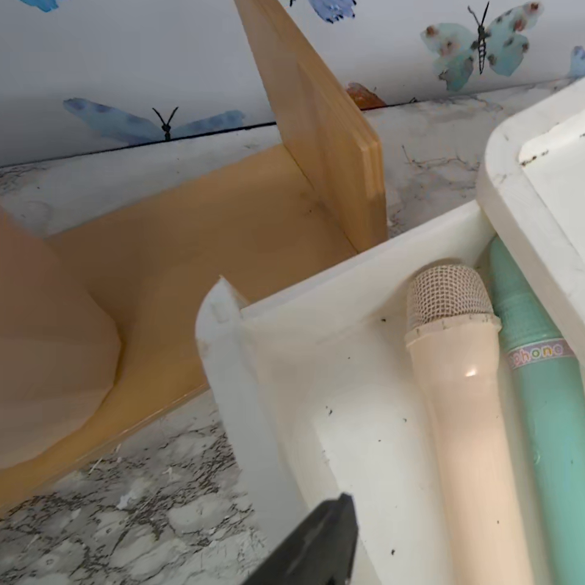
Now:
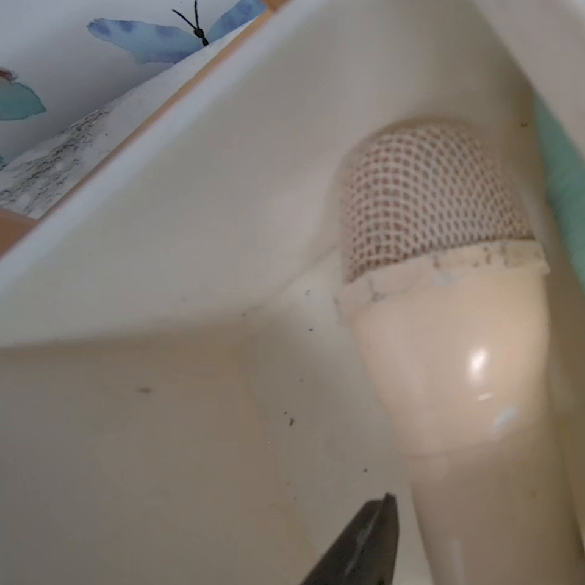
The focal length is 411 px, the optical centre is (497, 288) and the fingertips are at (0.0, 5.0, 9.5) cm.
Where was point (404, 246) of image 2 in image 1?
[455, 310]
